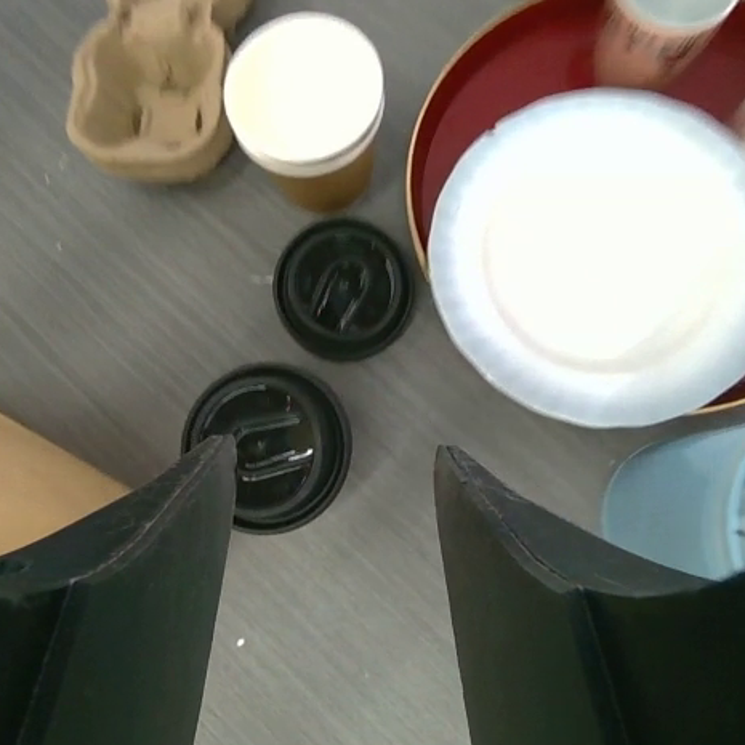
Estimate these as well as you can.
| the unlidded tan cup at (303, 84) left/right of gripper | Left |
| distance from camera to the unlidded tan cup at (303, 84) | 0.34 meters |
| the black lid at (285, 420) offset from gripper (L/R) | 0.03 meters to the left |
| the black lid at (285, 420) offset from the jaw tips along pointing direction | 0.10 meters |
